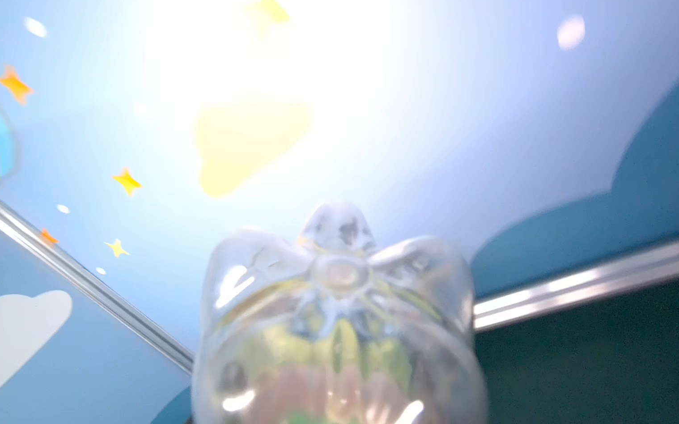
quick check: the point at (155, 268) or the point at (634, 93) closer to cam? point at (634, 93)
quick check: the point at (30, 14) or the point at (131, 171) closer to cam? point at (30, 14)
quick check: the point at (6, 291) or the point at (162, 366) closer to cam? point at (6, 291)
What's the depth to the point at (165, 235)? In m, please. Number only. 0.605
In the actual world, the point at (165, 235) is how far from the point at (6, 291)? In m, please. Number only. 0.369
